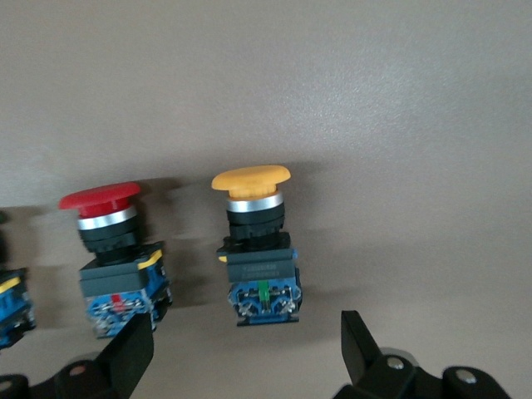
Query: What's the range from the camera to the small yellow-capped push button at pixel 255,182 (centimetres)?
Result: about 15 cm
